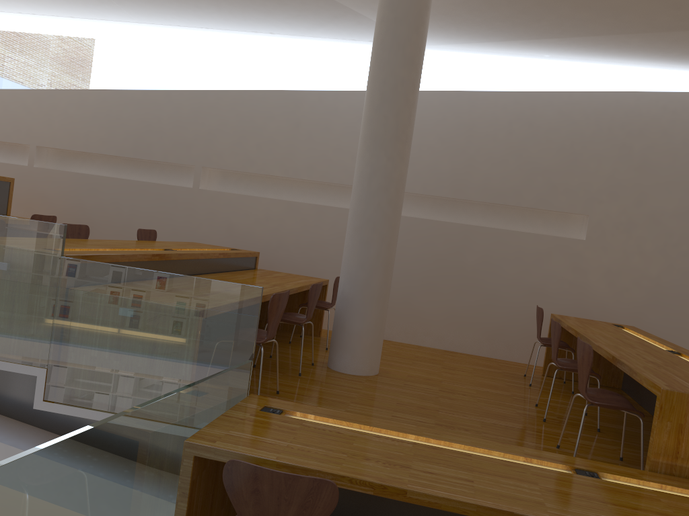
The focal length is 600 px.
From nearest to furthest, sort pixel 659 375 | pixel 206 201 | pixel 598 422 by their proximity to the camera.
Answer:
pixel 659 375
pixel 598 422
pixel 206 201

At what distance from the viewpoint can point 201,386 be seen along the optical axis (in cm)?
251

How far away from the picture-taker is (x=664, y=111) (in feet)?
19.8

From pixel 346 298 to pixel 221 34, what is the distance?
400 cm

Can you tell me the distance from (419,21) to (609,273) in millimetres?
3299

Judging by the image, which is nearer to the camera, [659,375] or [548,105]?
[659,375]

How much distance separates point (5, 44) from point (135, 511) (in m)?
7.40

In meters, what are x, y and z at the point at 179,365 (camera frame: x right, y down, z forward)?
(-0.85, 0.55, 3.07)

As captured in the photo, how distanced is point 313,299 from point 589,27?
11.4ft

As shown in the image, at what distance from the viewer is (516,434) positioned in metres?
3.75

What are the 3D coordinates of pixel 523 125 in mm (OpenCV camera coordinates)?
(1890, -1401, 6289)

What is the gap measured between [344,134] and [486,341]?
9.02 ft

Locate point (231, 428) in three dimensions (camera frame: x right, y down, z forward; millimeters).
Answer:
(-469, 710, 2483)

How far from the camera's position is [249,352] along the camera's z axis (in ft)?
9.92

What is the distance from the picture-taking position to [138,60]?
7214 mm

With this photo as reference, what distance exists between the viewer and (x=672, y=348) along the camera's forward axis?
4.30m

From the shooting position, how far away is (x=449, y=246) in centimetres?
645

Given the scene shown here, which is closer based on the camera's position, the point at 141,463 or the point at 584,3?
the point at 141,463

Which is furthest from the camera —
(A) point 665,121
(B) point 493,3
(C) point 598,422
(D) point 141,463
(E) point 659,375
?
(A) point 665,121

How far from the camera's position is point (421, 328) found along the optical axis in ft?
21.4

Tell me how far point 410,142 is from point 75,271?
275cm

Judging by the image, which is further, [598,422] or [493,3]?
[493,3]

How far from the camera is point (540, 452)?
8.97ft
